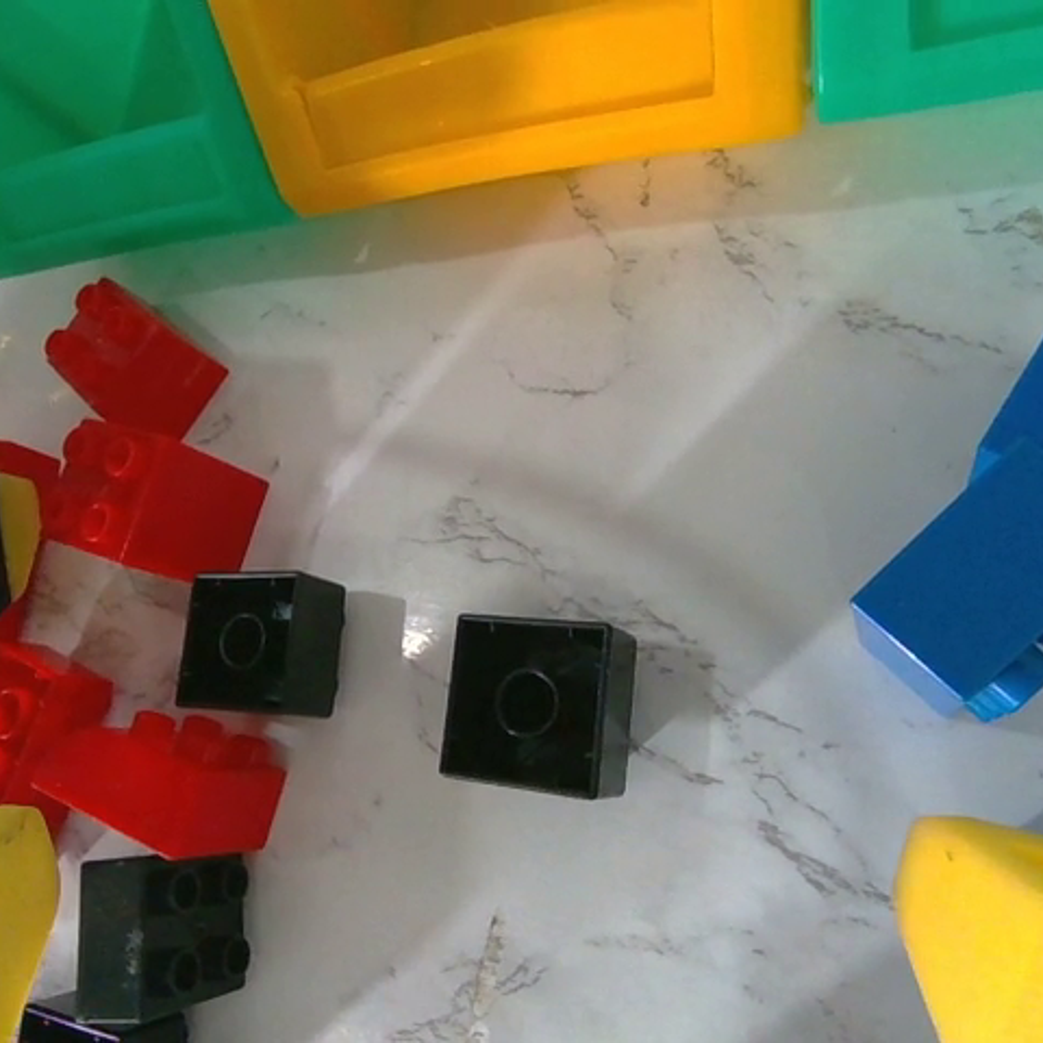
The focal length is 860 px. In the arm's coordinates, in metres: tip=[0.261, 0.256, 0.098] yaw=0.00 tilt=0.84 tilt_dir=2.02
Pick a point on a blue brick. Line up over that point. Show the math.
Blue brick: pixel (1028, 563)
Going straight down, the gripper lands at: (668, 835)
Error right in the image ≈ 0.061 m
Error up in the image ≈ 0.036 m
Image right, in the arm's axes = (cos(yaw), sin(yaw)) = (cos(0.00), sin(0.00)) = (1.000, 0.000)
Image up, in the arm's axes = (-sin(yaw), cos(yaw)) = (0.000, 1.000)
Move = error right × image right + error up × image up = 0.061 × (1.000, 0.000) + 0.036 × (0.000, 1.000) = (0.061, 0.036) m
Target = tip + move = (0.261, 0.256) + (0.061, 0.036) = (0.322, 0.292) m
Length of the move = √(0.061² + 0.036²) = 0.071 m
Lined up already (within 0.02 m)? 0.071 ≥ 0.02, so no
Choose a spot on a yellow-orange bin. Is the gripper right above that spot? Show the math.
Yellow-orange bin: pixel (381, 98)
Going straight down, the gripper lands at: (668, 835)
Error right in the image ≈ -0.041 m
Error up in the image ≈ 0.153 m
Image right, in the arm's axes = (cos(yaw), sin(yaw)) = (cos(0.00), sin(0.00)) = (1.000, 0.000)
Image up, in the arm's axes = (-sin(yaw), cos(yaw)) = (0.000, 1.000)
Move = error right × image right + error up × image up = -0.041 × (1.000, 0.000) + 0.153 × (0.000, 1.000) = (-0.041, 0.153) m
Target = tip + move = (0.261, 0.256) + (-0.041, 0.153) = (0.220, 0.409) m
Length of the move = √((-0.041)² + 0.153²) = 0.158 m
Lined up (within 0.02 m)? 0.158 ≥ 0.02, so no
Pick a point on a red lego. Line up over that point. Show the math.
Red lego: pixel (135, 370)
Going straight down, the gripper lands at: (668, 835)
Error right in the image ≈ -0.136 m
Error up in the image ≈ 0.120 m
Image right, in the arm's axes = (cos(yaw), sin(yaw)) = (cos(0.00), sin(0.00)) = (1.000, 0.000)
Image up, in the arm's axes = (-sin(yaw), cos(yaw)) = (0.000, 1.000)
Move = error right × image right + error up × image up = -0.136 × (1.000, 0.000) + 0.120 × (0.000, 1.000) = (-0.136, 0.120) m
Target = tip + move = (0.261, 0.256) + (-0.136, 0.120) = (0.125, 0.376) m
Length of the move = √((-0.136)² + 0.120²) = 0.181 m
Lined up already (within 0.02 m)? 0.181 ≥ 0.02, so no
